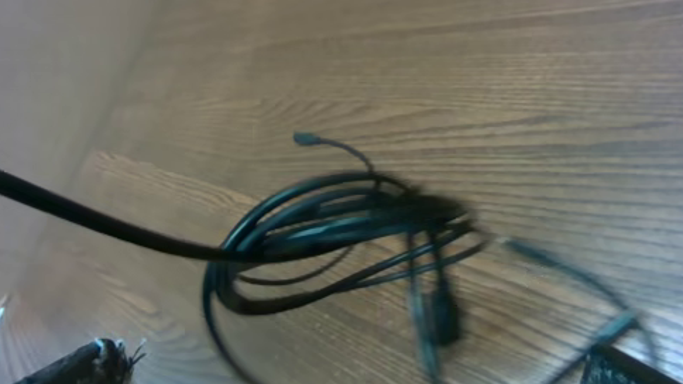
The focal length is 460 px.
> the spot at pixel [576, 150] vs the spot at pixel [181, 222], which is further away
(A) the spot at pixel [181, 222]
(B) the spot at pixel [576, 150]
(A)
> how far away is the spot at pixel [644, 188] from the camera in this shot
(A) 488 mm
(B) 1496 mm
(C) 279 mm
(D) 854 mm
(C)
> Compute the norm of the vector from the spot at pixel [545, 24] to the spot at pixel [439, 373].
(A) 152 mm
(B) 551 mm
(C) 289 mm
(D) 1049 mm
(C)
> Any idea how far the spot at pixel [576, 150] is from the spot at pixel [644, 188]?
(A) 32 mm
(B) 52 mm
(B)
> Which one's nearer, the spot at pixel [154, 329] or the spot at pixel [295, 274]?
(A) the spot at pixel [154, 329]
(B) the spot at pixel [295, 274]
(B)
